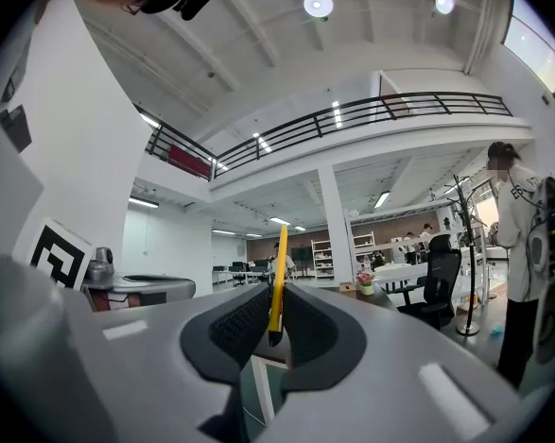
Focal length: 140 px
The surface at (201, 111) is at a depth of 3.73 m.
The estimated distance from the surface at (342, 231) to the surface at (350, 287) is 0.73 m.
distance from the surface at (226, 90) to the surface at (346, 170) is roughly 4.28 m
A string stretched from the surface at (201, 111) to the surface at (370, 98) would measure 4.89 m.
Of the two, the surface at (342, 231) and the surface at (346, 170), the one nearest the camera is the surface at (342, 231).
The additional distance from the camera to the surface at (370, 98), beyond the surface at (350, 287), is 0.70 m.
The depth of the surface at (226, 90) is 3.25 m.
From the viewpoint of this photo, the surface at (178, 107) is 3.24 m away.
